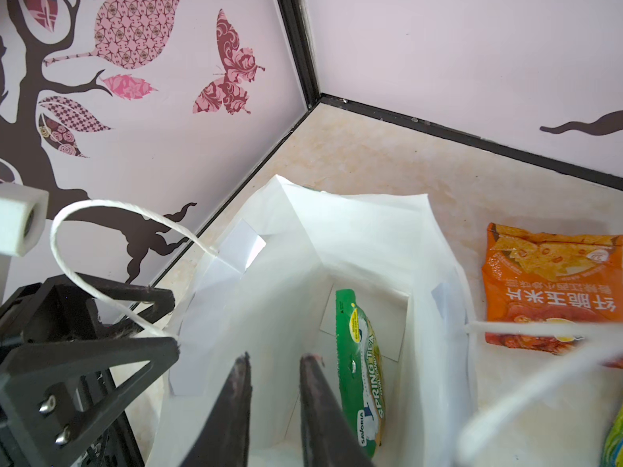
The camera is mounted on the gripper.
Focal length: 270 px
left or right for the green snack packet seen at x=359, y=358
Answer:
right
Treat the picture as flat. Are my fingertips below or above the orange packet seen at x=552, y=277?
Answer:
below
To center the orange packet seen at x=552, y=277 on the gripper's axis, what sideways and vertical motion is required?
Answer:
34.5 centimeters right; 12.1 centimeters down
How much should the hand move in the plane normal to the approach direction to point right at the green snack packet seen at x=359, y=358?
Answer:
8.1 centimeters right; 13.0 centimeters down
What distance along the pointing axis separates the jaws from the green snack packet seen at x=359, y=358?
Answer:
10.0 centimeters
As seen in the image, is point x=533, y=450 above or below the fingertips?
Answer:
below
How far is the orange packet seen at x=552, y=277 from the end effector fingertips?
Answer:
41.4 centimeters
